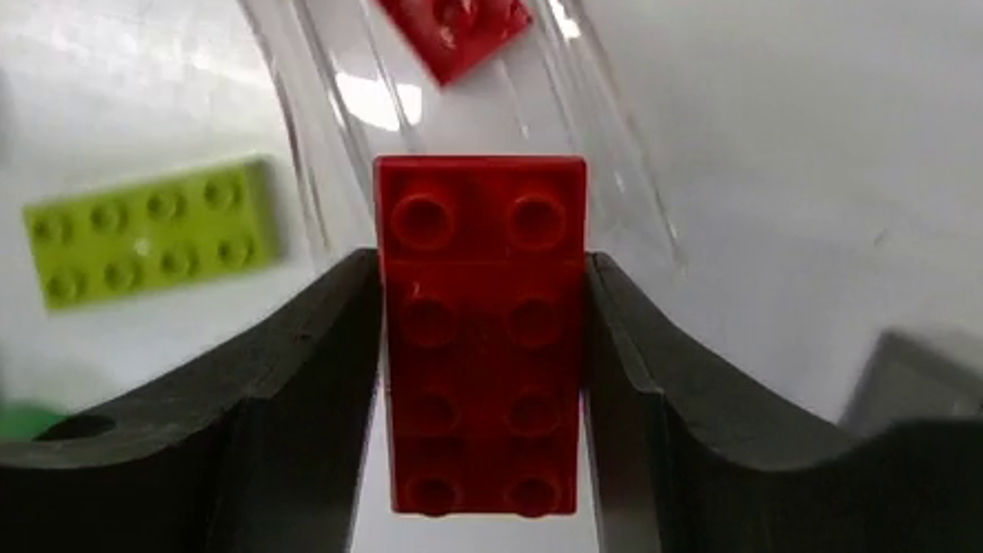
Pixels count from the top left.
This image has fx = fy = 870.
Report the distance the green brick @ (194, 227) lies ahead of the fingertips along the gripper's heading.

Roughly 59 millimeters.

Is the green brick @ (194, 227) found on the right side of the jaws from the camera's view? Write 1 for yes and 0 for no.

0

